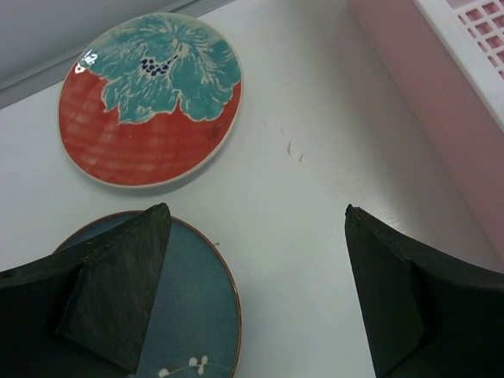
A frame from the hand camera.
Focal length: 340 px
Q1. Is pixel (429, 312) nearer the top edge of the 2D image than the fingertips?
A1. No.

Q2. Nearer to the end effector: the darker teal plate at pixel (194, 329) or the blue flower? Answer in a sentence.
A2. Relative to the fingertips, the closer of the blue flower and the darker teal plate is the darker teal plate.

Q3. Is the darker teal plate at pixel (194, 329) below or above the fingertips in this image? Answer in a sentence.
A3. In the image, the darker teal plate at pixel (194, 329) is below the fingertips.

